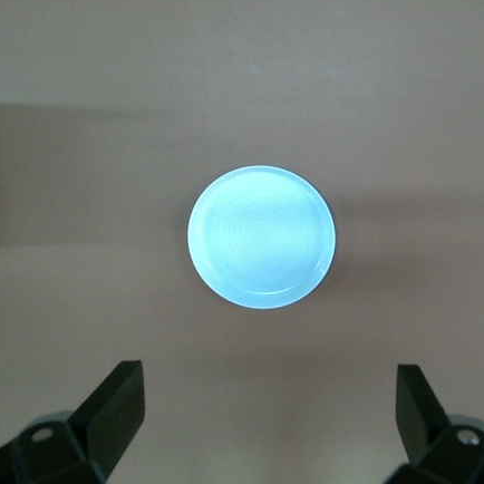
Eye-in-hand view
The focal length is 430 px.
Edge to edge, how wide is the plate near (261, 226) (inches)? 7.1 inches
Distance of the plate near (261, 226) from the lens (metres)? 0.550 metres
